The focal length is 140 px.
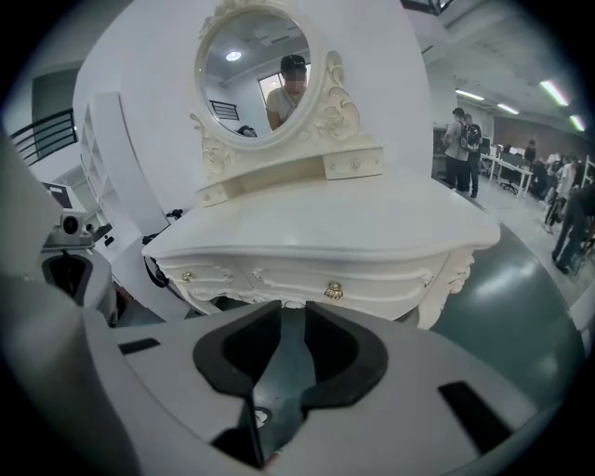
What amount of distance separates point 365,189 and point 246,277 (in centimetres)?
34.9

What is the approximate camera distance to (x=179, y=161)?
22.20 inches

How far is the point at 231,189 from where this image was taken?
52.1cm

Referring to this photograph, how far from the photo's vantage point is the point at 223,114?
43.8 cm

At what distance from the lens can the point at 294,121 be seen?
40.0 centimetres

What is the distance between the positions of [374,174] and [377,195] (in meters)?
0.143

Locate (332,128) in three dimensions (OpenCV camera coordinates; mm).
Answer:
(116, -358, 397)

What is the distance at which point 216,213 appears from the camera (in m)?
0.435

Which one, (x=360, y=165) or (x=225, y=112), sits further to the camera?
(x=225, y=112)

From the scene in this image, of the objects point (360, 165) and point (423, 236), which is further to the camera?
point (360, 165)

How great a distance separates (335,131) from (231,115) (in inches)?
16.86

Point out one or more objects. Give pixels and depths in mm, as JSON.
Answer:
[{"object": "small brass knob", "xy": [333, 291], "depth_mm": 220}]

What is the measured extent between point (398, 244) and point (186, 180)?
92.4cm

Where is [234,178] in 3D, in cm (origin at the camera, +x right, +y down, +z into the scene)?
(-25.2, -22.7, 51.4)

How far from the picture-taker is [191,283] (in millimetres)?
379

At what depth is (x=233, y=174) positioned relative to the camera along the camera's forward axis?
464mm

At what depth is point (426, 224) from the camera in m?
0.165

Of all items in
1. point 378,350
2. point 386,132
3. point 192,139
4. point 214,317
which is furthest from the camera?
point 192,139
